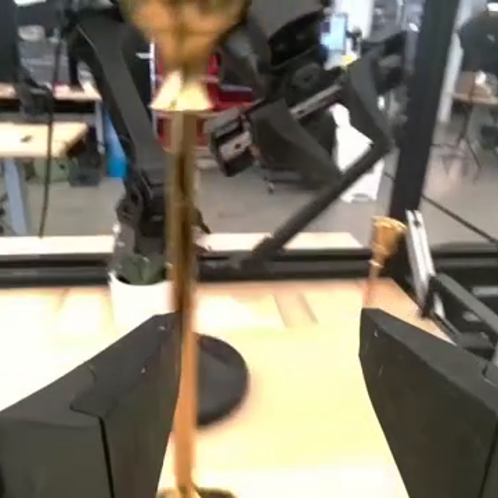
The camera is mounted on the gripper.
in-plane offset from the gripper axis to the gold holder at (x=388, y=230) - 13.7 cm right; 7.1 cm down
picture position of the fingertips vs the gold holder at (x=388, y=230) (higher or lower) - lower
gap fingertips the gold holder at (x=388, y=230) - 35.2 cm
